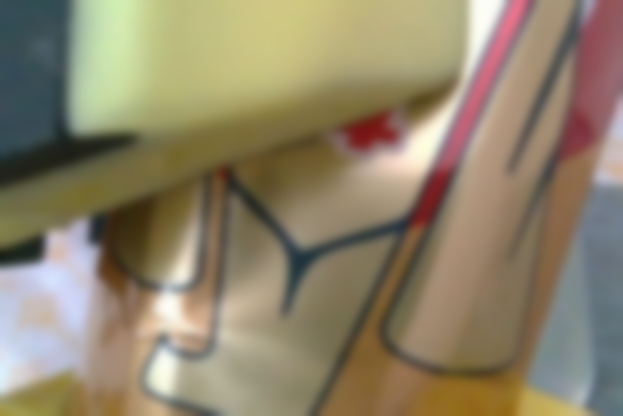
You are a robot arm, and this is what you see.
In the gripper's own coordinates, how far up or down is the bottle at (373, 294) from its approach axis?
up: 39mm
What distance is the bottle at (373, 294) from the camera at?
58mm
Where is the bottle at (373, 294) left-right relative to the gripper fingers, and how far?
right: 11mm
